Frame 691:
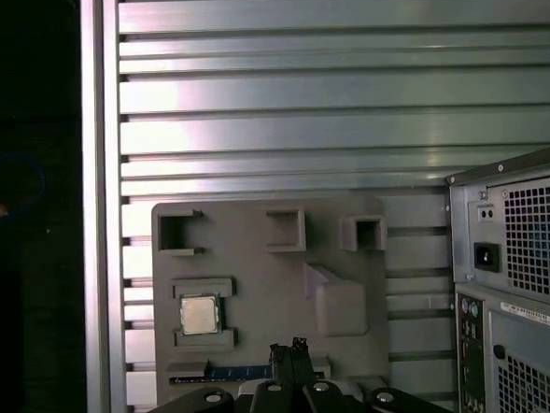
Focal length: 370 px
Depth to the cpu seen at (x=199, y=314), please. 329 millimetres
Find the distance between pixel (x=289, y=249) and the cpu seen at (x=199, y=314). 103 millimetres
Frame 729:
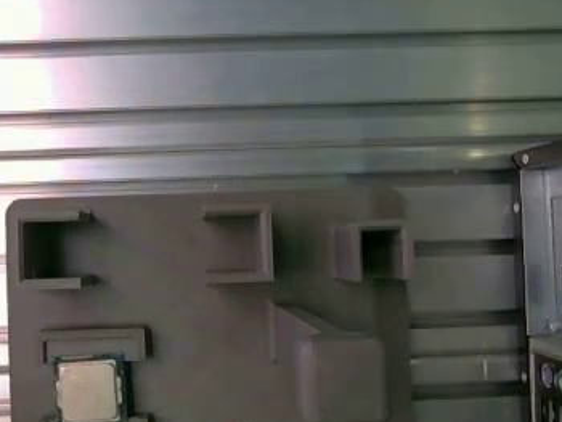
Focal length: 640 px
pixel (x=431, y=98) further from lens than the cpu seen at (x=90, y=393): Yes
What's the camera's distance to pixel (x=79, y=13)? 349 millimetres
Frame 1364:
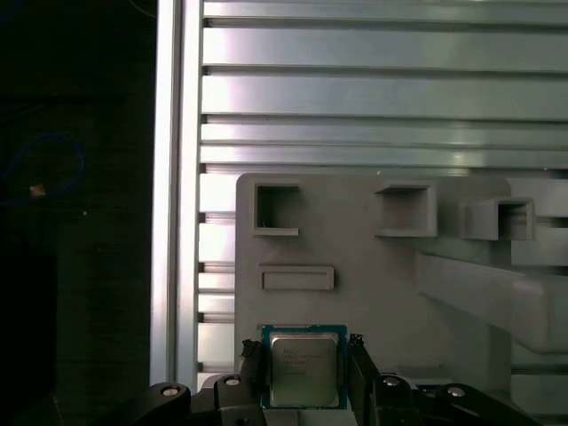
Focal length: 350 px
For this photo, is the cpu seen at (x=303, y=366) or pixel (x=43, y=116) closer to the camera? The cpu seen at (x=303, y=366)
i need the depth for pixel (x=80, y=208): 1148 millimetres
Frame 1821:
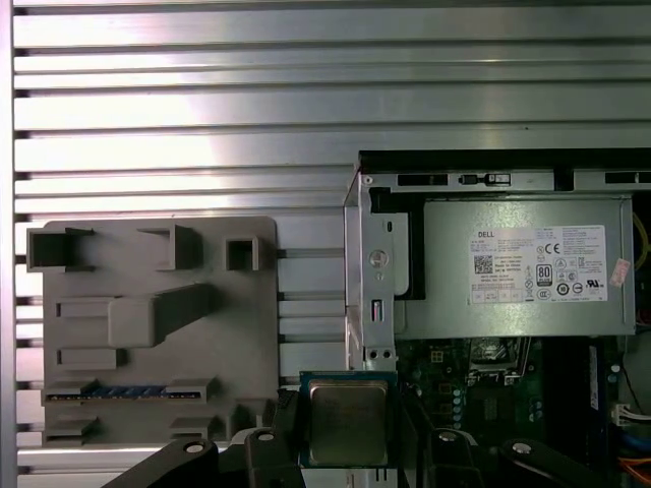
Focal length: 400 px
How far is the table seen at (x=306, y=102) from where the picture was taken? 385 millimetres
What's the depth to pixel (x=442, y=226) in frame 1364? 277 millimetres
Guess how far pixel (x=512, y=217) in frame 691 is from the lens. 289 millimetres
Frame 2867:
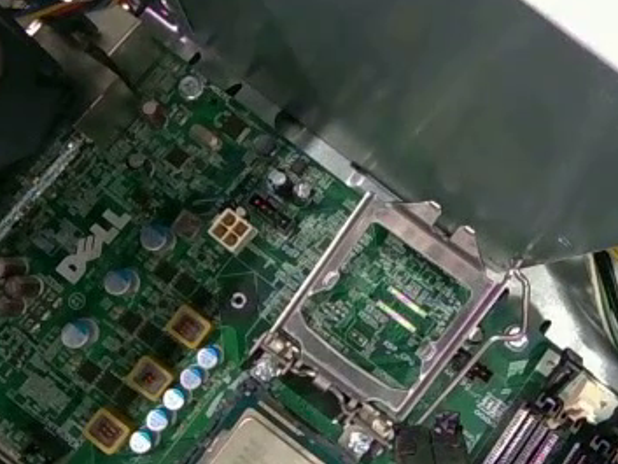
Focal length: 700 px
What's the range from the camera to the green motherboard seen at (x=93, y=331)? 220 millimetres
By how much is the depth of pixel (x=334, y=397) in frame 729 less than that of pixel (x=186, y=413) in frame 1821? 160 millimetres
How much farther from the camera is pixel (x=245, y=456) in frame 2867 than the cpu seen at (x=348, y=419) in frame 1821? 62 millimetres
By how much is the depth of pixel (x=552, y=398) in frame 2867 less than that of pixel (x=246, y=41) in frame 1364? 83 millimetres
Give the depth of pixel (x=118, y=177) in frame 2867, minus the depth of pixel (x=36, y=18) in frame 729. -118 millimetres
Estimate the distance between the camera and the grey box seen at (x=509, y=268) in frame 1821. 223 millimetres
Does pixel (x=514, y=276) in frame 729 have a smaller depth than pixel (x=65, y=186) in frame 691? Yes
